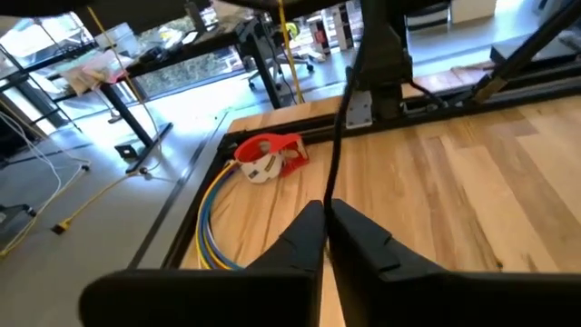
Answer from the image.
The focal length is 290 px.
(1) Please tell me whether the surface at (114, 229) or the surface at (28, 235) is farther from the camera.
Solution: surface at (28, 235)
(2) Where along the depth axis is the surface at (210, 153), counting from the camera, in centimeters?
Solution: 248
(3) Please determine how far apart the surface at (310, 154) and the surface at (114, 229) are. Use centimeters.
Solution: 205
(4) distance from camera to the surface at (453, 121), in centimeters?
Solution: 52
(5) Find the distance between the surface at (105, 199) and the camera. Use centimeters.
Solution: 246
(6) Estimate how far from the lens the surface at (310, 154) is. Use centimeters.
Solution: 58
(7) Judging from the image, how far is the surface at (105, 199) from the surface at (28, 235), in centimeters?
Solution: 68
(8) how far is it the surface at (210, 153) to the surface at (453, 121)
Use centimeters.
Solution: 220
